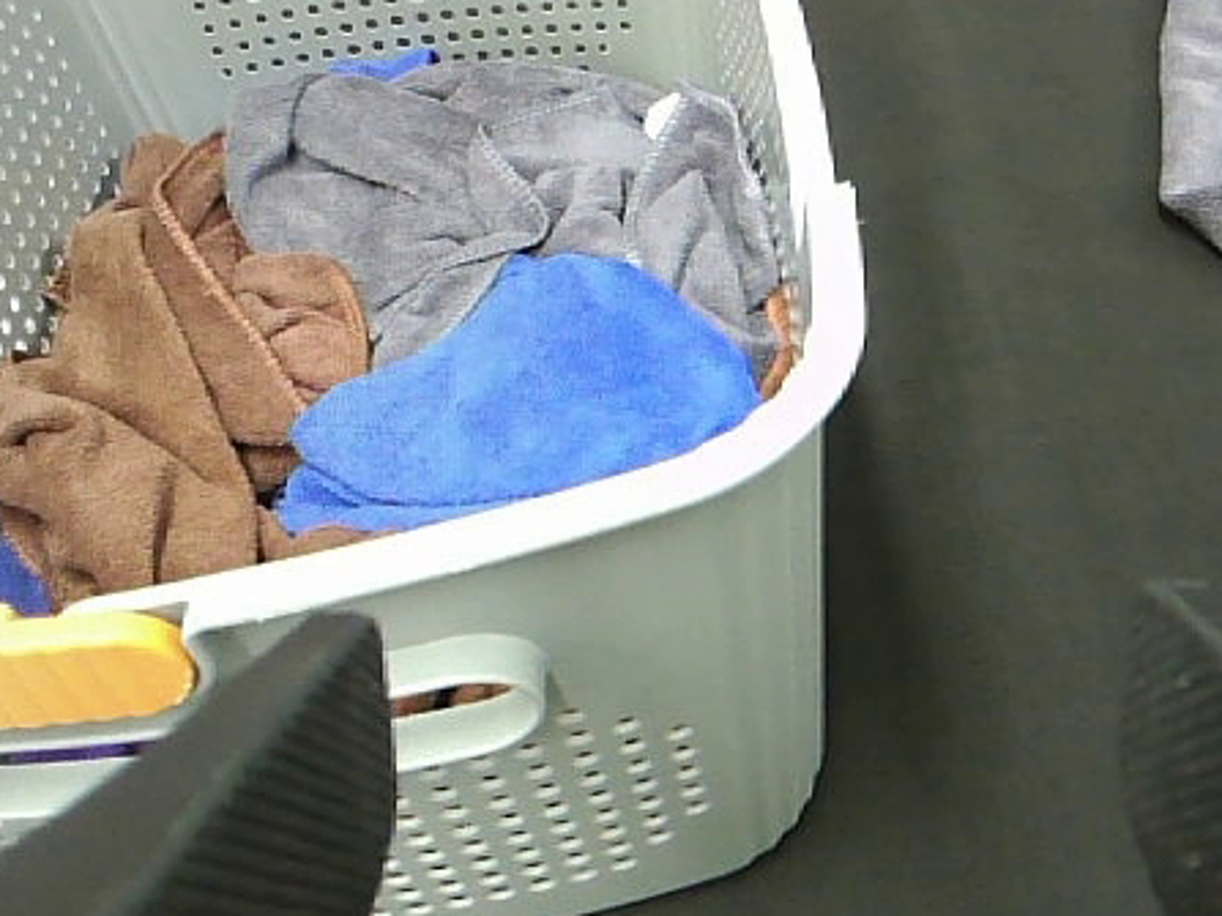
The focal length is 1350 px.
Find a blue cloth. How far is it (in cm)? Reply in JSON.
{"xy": [586, 373], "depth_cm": 42.3}
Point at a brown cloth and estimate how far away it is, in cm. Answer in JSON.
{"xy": [129, 447], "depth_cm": 40.2}
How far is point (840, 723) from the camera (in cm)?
39.9
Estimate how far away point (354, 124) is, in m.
0.495
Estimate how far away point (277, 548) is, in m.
0.401
